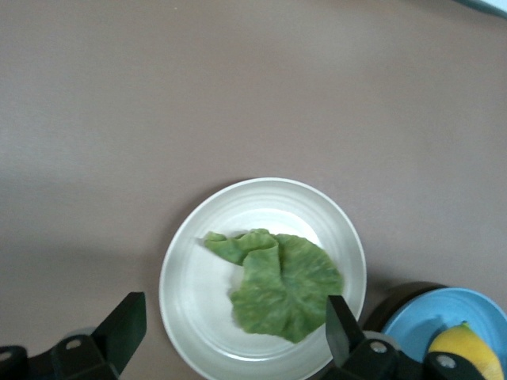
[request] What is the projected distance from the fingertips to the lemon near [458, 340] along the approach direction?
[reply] 15.3 centimeters.
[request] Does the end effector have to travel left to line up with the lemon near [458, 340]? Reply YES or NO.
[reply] NO.
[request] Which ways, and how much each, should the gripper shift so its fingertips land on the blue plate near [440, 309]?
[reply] 21.9 centimeters to the right, then 8.4 centimeters down, then 17.3 centimeters forward.
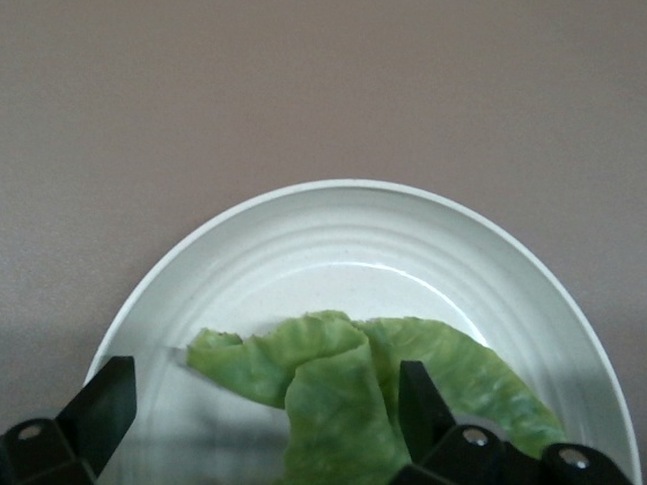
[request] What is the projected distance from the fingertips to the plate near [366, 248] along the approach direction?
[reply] 3.0 centimeters.
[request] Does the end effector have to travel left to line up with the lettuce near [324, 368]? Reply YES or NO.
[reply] NO.
